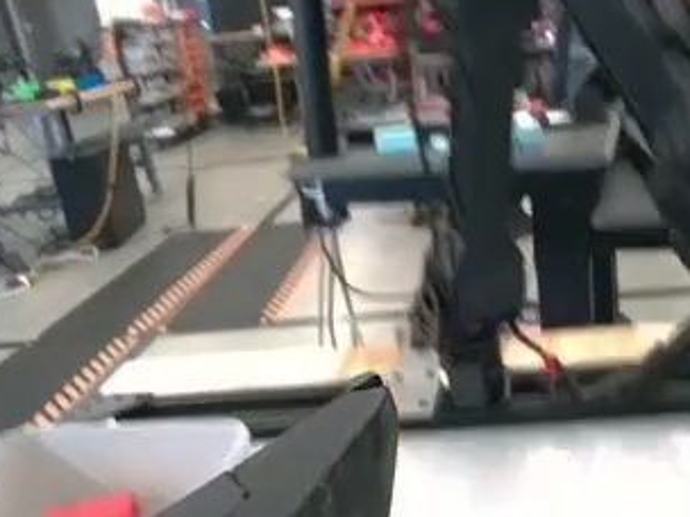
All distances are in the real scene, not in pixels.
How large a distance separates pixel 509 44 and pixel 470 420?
333 mm

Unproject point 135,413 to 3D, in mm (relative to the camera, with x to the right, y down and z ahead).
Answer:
(-205, 156, 780)

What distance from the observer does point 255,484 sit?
0.241 feet

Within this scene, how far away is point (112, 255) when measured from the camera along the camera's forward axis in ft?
15.027

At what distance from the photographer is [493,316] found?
0.589m

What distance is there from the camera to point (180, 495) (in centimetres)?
57.8

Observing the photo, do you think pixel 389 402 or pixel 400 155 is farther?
pixel 400 155

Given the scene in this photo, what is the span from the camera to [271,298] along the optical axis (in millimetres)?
3534

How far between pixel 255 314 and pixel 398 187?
92.99 inches

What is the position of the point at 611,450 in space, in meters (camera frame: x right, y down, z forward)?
(0.217, 0.157, 0.567)

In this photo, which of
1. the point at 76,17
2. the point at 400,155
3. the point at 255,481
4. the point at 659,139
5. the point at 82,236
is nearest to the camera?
the point at 255,481

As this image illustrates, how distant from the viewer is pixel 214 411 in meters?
0.757

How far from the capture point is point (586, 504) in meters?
0.515

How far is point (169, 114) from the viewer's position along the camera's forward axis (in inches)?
232.90

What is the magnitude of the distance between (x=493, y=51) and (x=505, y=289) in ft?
0.637

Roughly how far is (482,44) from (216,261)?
3.793 m

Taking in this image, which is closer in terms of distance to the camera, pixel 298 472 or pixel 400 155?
pixel 298 472

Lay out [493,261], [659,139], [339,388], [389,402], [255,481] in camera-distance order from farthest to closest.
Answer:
[339,388]
[493,261]
[659,139]
[389,402]
[255,481]

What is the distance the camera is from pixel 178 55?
580.3cm

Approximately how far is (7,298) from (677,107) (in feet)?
13.977

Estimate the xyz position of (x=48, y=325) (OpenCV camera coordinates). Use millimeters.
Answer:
(-1329, 312, 3664)

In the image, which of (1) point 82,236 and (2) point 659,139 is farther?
(1) point 82,236

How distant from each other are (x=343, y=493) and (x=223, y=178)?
5.828 metres
